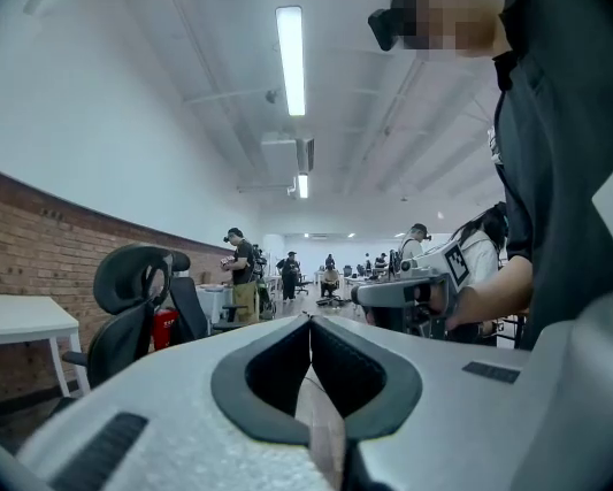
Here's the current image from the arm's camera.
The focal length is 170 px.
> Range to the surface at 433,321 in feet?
0.7ft.
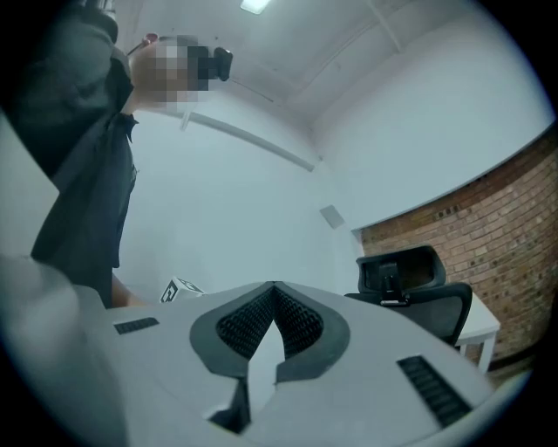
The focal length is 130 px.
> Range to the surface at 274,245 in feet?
2.8ft.
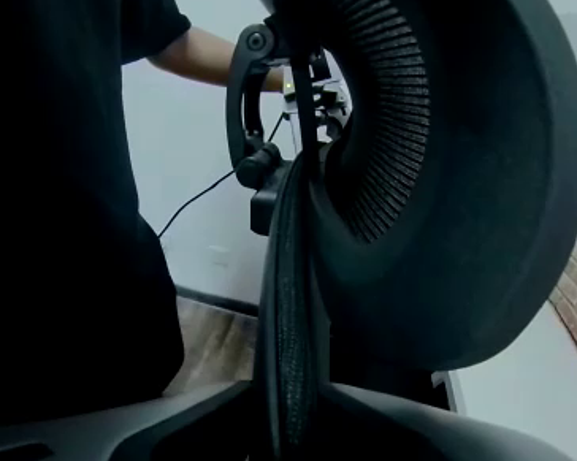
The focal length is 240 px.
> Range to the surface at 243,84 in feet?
1.0ft.
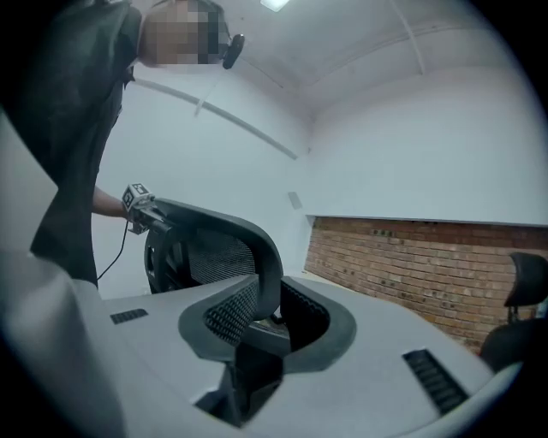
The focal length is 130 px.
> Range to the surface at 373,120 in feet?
3.3ft.
